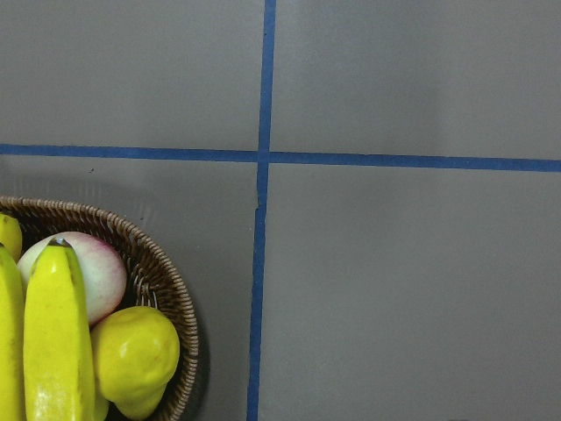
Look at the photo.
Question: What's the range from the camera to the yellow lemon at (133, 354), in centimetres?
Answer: about 29.2 centimetres

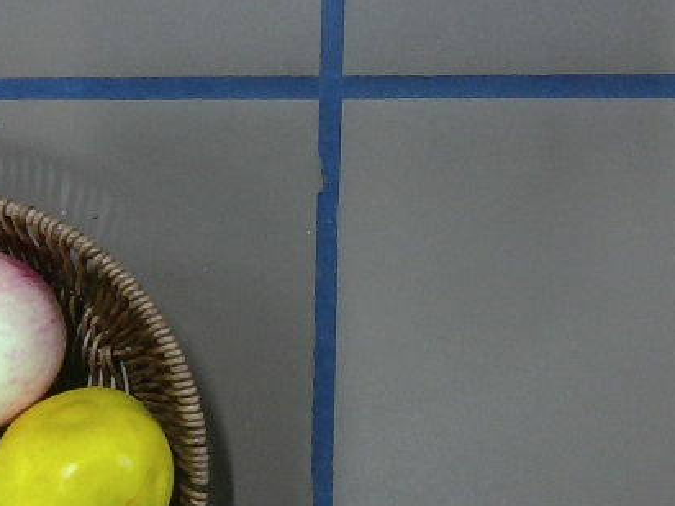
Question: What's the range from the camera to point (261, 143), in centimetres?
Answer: about 33.9 centimetres

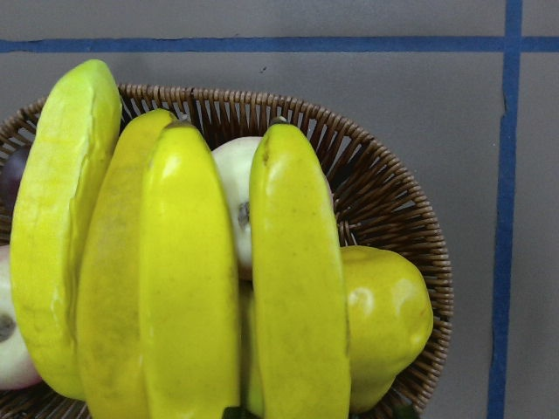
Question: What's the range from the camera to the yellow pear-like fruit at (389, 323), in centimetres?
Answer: about 18.2 centimetres

